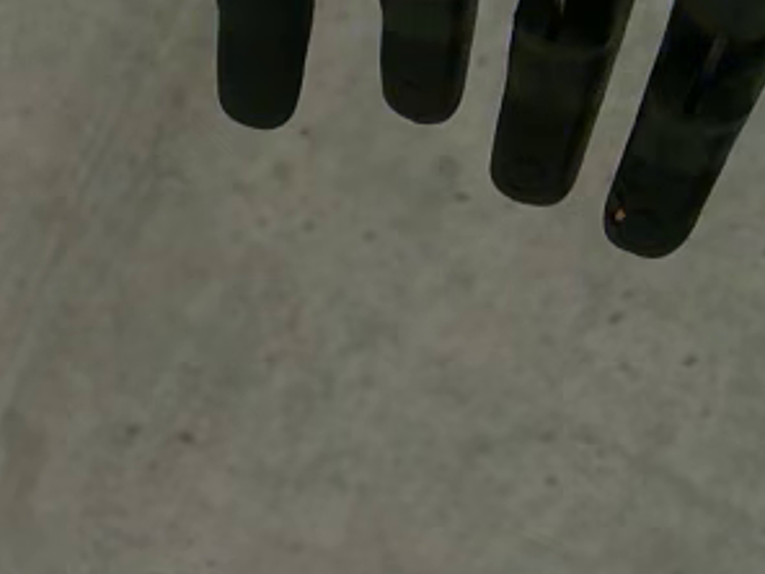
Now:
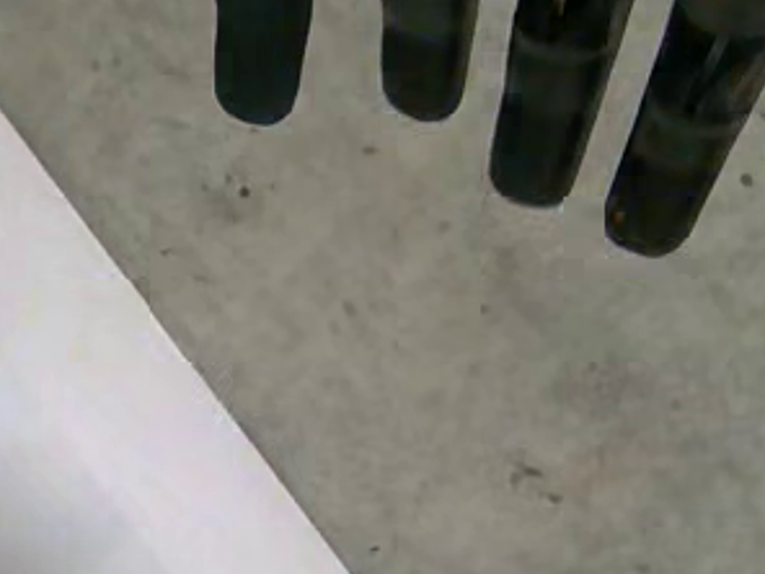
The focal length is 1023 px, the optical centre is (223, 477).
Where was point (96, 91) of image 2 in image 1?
[90, 571]
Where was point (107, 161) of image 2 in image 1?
out of view
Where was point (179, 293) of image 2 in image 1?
out of view
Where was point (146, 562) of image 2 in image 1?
out of view
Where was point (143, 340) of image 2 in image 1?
out of view
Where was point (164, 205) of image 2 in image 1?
out of view
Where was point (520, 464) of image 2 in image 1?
out of view
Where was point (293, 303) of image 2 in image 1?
out of view
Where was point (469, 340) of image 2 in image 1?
out of view
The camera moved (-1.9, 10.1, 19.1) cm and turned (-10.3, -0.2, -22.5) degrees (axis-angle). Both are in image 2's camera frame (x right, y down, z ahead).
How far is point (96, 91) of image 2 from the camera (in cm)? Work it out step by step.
Match in image 1: (90, 571)
Lens distortion: small
Corrected for the turn = (90, 571) rotated by (10.3, 0.2, 22.5) degrees = (103, 334)
Shift in y = 334 - 91 = 243 px
Pixels from centre = 334 - 477 = -143 px
Depth = (focal length * move down - pixels from centre * move ahead) / shift = (1023 * 10.1 - (-143) * 19.1) / 243 = (10332.3 - (-2731.3)) / 243 = 13063.6 / 243 = 53.8 cm
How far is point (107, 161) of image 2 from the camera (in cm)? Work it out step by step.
Match in image 1: out of view, so can't triangulate
Depth by eye: about 54.2 cm
